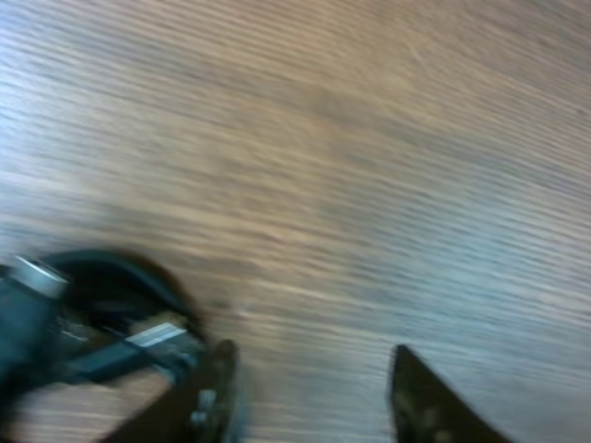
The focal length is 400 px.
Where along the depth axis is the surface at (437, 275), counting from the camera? 14.7 cm
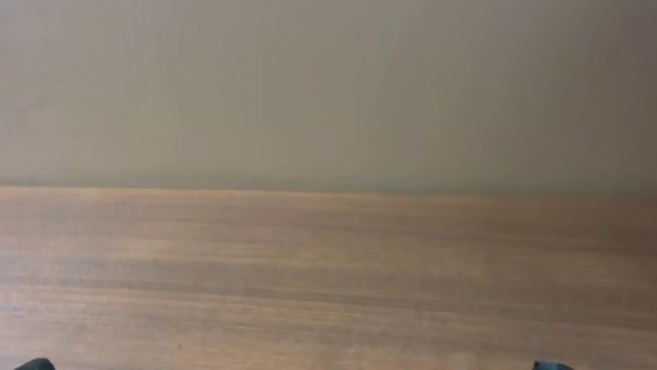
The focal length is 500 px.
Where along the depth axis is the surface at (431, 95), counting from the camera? 60.0 cm
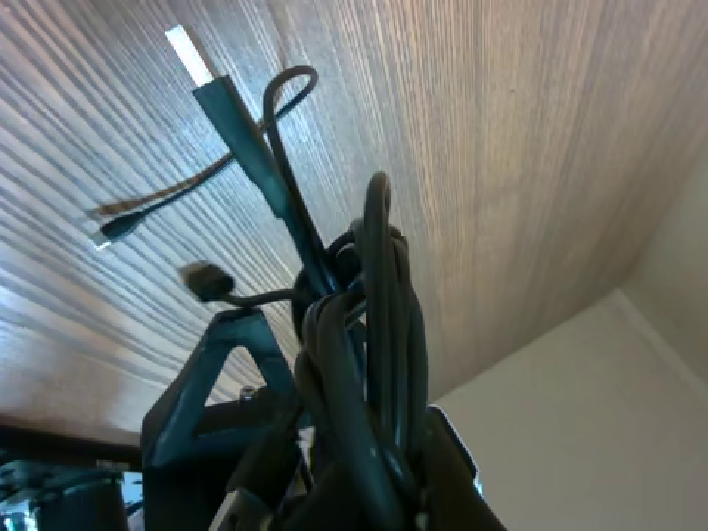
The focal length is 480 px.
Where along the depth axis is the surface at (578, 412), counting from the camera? 85.5 cm
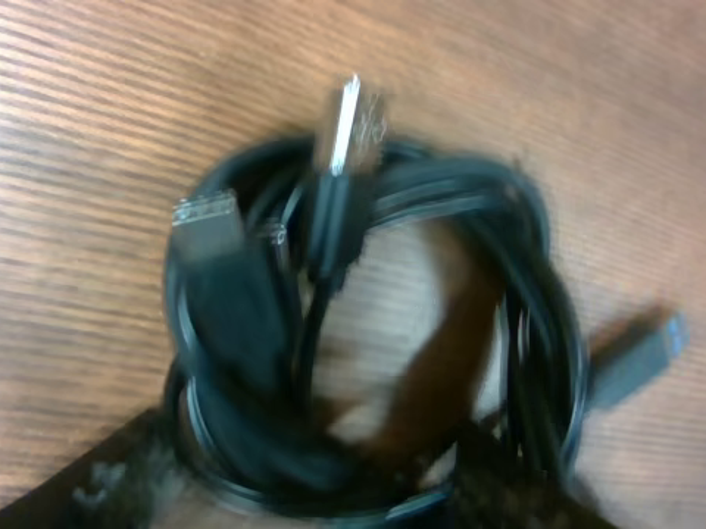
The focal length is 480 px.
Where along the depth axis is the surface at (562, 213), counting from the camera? 12.8 cm
